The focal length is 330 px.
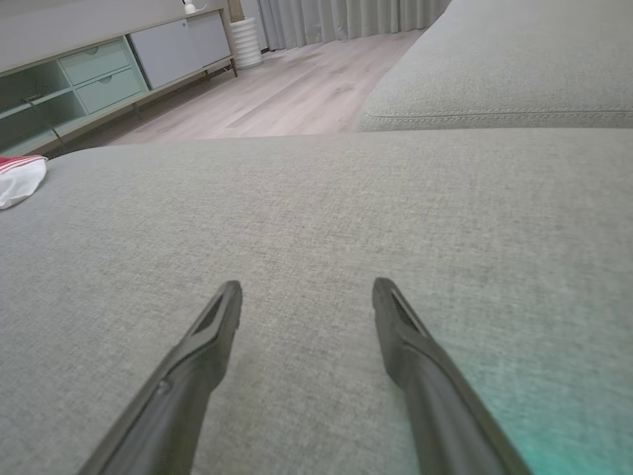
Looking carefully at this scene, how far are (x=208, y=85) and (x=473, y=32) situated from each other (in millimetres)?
2632

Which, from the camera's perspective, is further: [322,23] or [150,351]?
[322,23]

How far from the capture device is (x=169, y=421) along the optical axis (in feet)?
0.193

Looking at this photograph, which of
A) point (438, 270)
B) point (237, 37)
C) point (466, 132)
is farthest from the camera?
point (237, 37)

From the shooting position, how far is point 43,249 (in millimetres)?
194

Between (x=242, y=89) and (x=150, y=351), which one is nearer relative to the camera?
(x=150, y=351)

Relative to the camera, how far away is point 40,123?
63.11 inches

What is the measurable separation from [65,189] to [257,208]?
0.218 metres

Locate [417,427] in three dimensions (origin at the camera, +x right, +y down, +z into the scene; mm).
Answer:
(22, 42, 69)

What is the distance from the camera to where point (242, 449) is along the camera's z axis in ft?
0.263

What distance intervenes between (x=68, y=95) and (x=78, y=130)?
180mm

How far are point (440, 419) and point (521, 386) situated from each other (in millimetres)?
33

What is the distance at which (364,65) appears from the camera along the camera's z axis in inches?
87.75

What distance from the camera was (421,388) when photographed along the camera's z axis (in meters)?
0.071

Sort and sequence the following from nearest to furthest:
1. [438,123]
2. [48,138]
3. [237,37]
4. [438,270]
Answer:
[438,270]
[438,123]
[48,138]
[237,37]

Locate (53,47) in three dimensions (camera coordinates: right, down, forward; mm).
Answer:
(-1519, -1100, 1836)

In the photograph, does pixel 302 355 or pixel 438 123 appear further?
pixel 438 123

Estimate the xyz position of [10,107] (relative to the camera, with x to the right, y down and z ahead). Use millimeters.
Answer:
(-1463, -628, 1488)

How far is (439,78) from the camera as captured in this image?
431 millimetres

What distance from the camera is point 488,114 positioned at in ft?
1.229

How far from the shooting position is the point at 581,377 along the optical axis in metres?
0.080

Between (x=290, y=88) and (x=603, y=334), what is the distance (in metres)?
2.240

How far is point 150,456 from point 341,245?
0.102 metres
